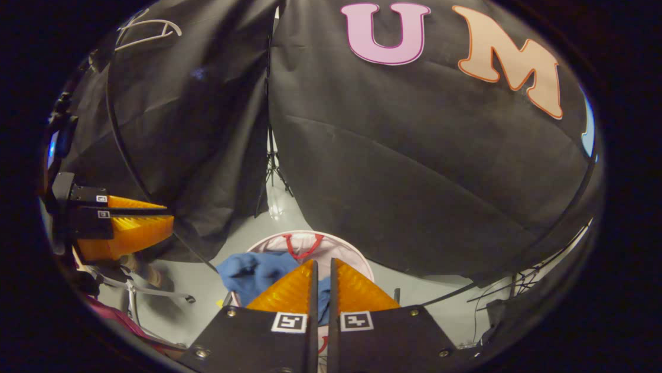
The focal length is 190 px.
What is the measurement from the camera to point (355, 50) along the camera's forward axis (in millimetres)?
431

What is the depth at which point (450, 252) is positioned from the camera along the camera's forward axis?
1.869ft

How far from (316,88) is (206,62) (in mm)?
432

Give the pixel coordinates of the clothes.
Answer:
(254,272)

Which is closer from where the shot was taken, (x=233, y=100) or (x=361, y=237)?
(x=233, y=100)

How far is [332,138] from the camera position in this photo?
0.655m

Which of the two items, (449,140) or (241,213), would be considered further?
(241,213)

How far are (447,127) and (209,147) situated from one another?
0.845m

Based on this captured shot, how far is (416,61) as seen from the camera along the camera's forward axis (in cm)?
35.1

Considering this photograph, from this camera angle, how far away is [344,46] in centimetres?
44.0

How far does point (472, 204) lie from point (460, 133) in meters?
0.238

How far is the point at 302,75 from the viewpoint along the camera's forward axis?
581 millimetres

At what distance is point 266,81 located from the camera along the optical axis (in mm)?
653

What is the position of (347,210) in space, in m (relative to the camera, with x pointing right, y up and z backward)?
(0.072, -0.115, -0.799)

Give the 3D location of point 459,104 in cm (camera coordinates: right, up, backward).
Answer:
(32.4, 23.0, -34.7)

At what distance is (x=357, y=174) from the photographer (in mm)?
668

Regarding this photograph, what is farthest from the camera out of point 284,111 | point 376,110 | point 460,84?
point 284,111

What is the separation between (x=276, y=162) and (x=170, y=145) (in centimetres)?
57.5
